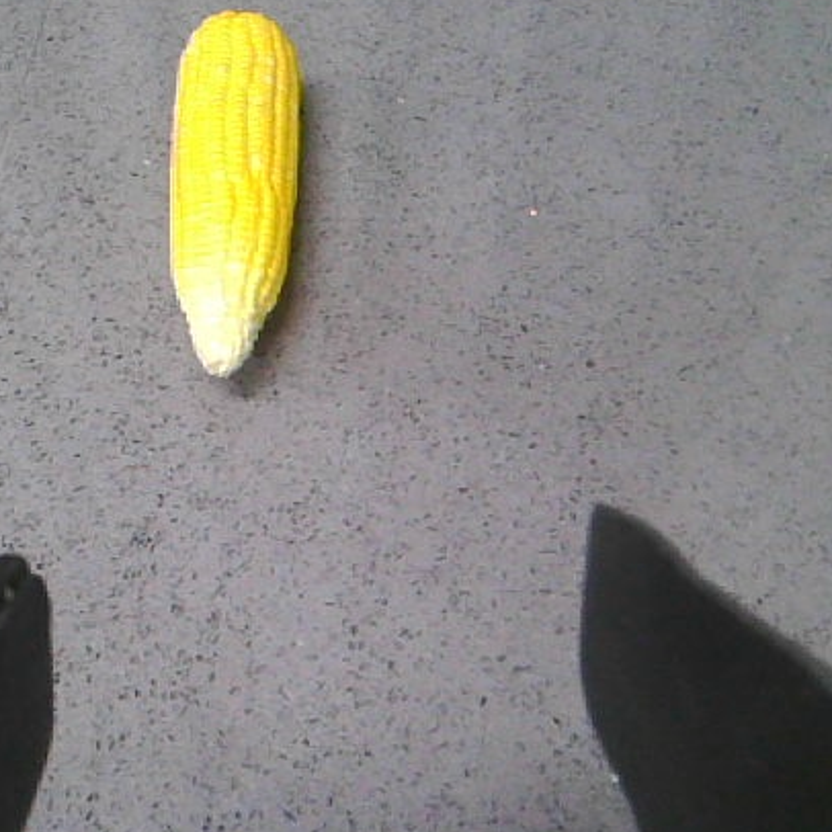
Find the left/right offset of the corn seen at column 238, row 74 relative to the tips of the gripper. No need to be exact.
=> left: 3 centimeters
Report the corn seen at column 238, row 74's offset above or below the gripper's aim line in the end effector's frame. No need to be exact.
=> up: 3 centimeters
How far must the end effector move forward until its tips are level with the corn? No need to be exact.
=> 31 centimeters
